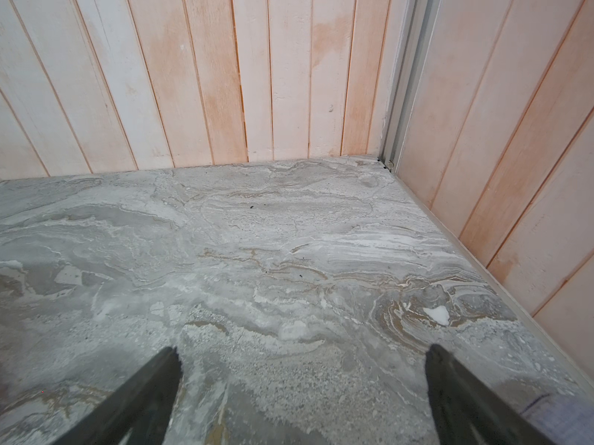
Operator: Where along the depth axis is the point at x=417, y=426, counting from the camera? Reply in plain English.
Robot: Close to 16.4 centimeters.
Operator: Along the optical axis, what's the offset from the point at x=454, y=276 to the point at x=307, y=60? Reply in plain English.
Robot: The point at x=307, y=60 sits 15.3 centimeters further back.
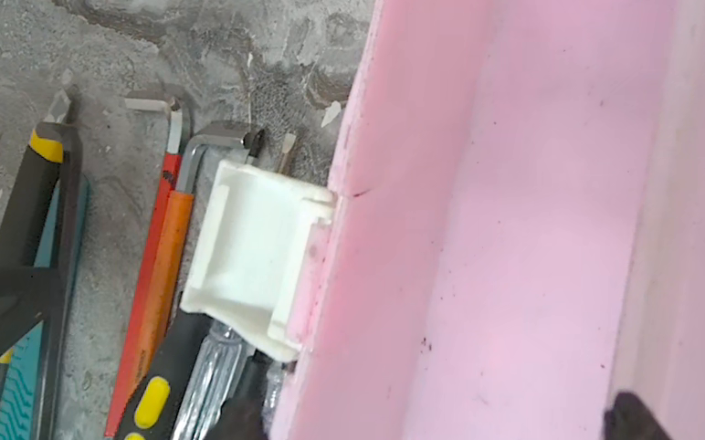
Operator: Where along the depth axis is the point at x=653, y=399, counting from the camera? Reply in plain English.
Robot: Close to 12.2 centimeters.
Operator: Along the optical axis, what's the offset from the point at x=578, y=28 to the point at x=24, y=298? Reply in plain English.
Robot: The point at x=24, y=298 sits 7.8 centimeters further back.
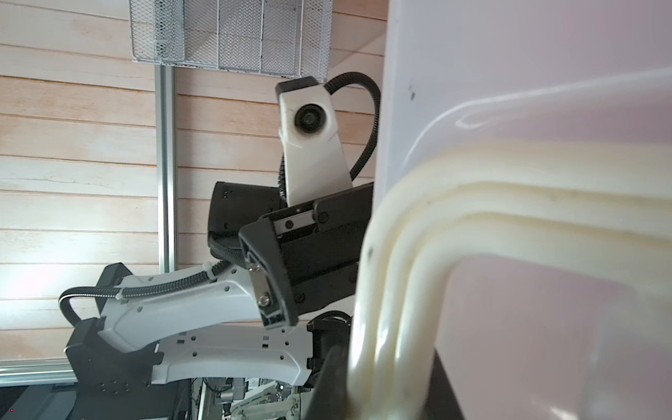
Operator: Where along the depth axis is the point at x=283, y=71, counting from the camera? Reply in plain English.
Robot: Close to 64.0 centimeters.
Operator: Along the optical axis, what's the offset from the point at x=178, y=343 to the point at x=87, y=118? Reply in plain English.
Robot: The point at x=87, y=118 sits 22.8 centimeters further back.
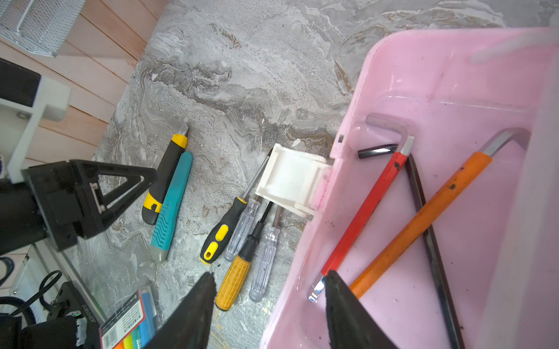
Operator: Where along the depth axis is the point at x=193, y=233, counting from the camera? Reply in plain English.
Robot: Close to 28.0 centimeters.
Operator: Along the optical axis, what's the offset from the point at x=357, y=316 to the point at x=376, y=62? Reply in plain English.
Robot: The point at x=376, y=62 sits 9.8 centimeters further back.
